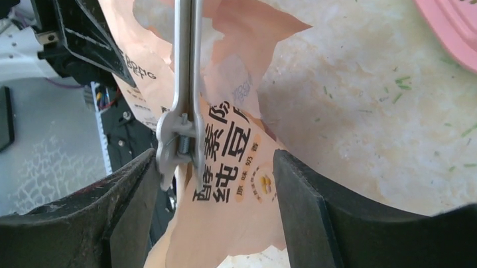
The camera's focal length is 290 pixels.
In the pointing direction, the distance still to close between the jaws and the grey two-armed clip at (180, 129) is 6 mm.
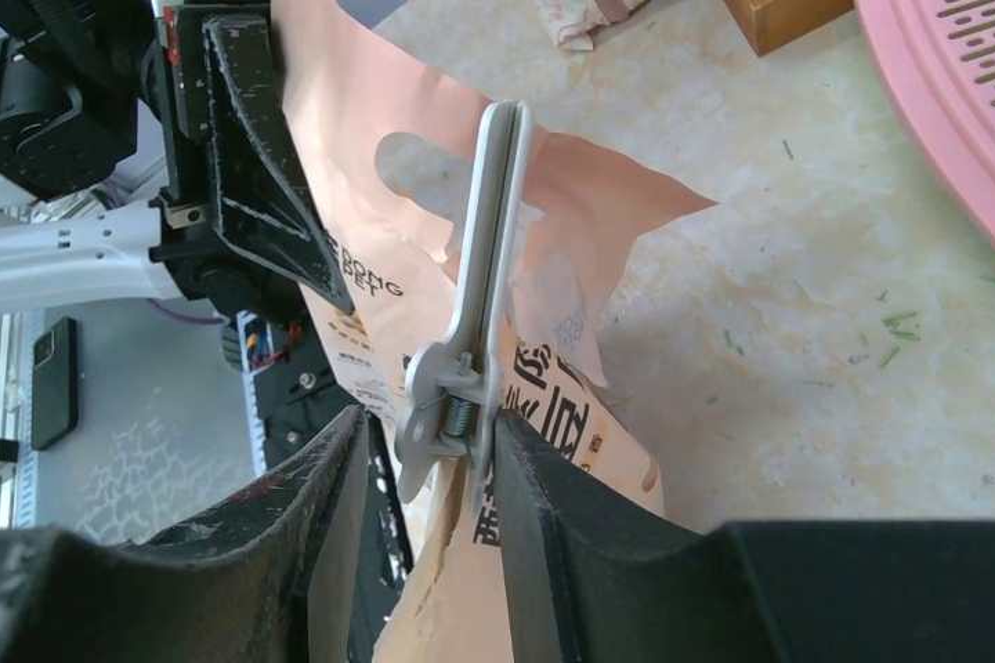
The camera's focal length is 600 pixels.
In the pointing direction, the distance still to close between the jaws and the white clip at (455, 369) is 10 mm.
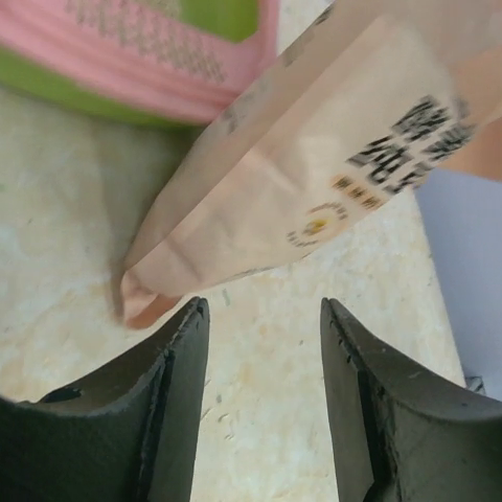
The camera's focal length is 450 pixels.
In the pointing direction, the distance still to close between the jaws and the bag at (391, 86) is 120 mm.
